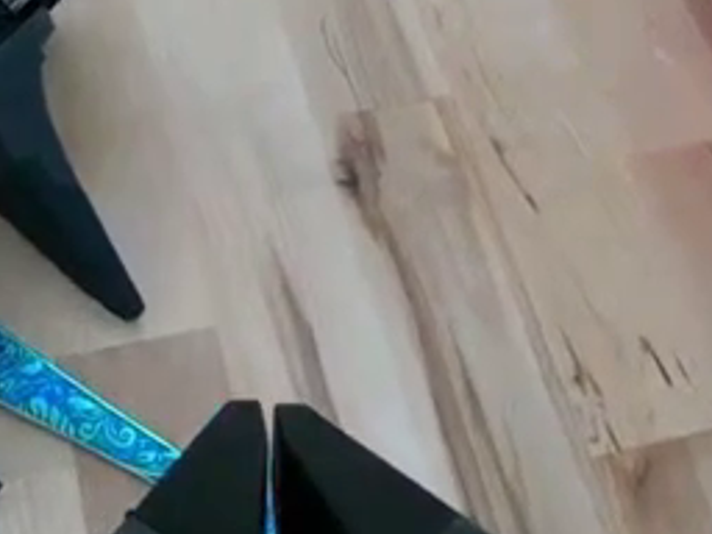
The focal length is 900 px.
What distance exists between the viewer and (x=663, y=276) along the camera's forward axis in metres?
0.275

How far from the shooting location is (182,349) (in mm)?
236

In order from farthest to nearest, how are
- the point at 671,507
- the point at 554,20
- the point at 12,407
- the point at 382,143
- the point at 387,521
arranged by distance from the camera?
the point at 554,20, the point at 382,143, the point at 671,507, the point at 12,407, the point at 387,521

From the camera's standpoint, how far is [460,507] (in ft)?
0.775

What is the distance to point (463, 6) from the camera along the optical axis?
0.300m

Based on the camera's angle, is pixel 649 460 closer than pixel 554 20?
Yes

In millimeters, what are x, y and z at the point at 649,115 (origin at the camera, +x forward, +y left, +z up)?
(297, -87, 46)

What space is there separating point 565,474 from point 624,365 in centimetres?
3.6

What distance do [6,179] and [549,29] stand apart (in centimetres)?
17.7

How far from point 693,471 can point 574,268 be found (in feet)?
0.201

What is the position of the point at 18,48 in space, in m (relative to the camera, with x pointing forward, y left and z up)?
(0.204, 0.080, 0.052)

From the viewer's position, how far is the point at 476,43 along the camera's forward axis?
295 mm

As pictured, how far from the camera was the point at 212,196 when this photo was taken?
0.839 ft

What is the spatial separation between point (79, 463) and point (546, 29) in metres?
0.197

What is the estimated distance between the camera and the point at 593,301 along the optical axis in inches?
10.52

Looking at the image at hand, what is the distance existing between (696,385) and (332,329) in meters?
0.100

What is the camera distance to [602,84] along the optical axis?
0.298m

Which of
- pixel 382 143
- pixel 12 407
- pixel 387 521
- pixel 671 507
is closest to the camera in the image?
pixel 387 521

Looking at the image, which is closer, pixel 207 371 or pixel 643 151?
pixel 207 371

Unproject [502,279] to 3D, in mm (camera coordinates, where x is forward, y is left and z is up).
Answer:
(264, -39, -4)

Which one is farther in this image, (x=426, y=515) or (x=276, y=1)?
(x=276, y=1)

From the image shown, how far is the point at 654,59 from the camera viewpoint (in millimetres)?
306
